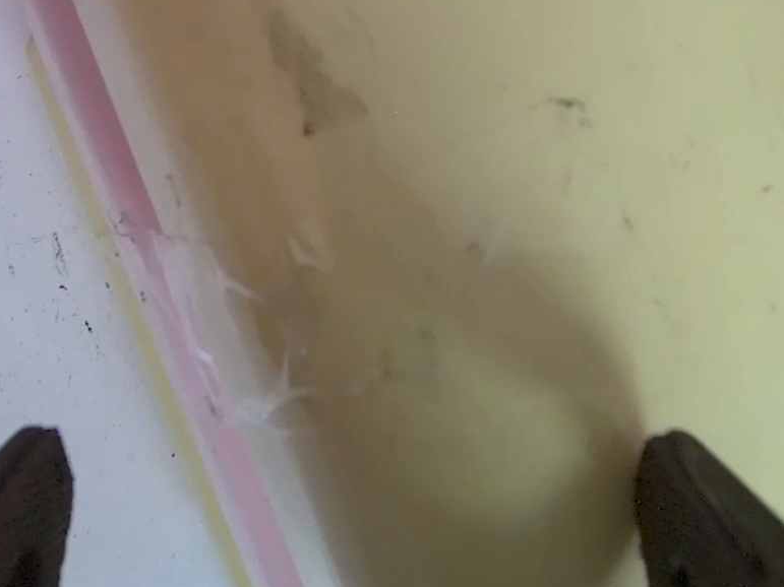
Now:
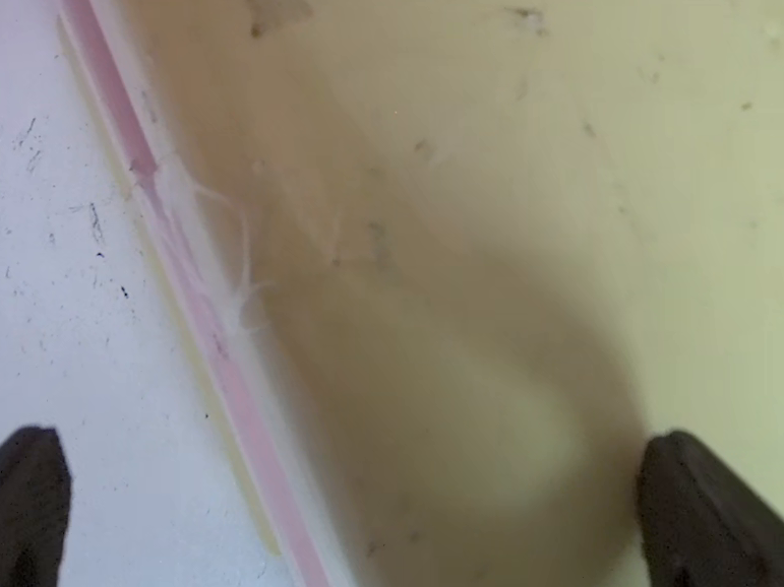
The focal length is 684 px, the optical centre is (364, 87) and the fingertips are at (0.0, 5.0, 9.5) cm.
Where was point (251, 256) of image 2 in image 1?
[292, 361]
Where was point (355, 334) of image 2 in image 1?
[404, 446]
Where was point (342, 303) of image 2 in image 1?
[392, 417]
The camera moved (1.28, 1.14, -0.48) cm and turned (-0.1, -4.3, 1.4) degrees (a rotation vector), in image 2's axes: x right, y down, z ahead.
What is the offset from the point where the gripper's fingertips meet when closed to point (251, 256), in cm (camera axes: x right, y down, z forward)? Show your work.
In image 1: (292, 361)
Lens distortion: small
Without the rotation = (292, 361) rotated by (0.1, 4.3, -1.4) degrees = (350, 359)
Shift in y = 359 − 256 = 103 px
Pixels from centre = 359 − 87 = 272 px
Depth = (focal length × move down − pixels from centre × move ahead) / shift = (684 × 1.14 − 272 × (-0.48)) / 103 = (779.76 − (-130.56)) / 103 = 910.32 / 103 = 8.8 cm
Right of the camera ≈ -1.5 cm
Down from the camera ≈ 2.0 cm
Offset = (right, down, depth) − fingertips = (-1.5, 2.0, 8.8) − (0.0, 5.0, 9.5) = (-1.5, -3.0, -0.7) cm
Between the fingers? no
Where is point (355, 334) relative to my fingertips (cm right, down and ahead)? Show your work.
In image 1: (404, 446)
Lens distortion: small
Without the rotation = (404, 446) rotated by (0.1, 4.3, -1.4) degrees = (465, 446)
Shift in y = 446 − 334 = 112 px
Pixels from centre = 446 − 87 = 359 px
Depth = (focal length × move down − pixels from centre × move ahead) / shift = (684 × 1.14 − 359 × (-0.48)) / 112 = (779.76 − (-172.32)) / 112 = 952.08 / 112 = 8.5 cm
Right of the camera ≈ -0.1 cm
Down from the camera ≈ 2.9 cm
Offset = (right, down, depth) − fingertips = (-0.1, 2.9, 8.5) − (0.0, 5.0, 9.5) = (-0.1, -2.1, -1.0) cm
Between the fingers? no
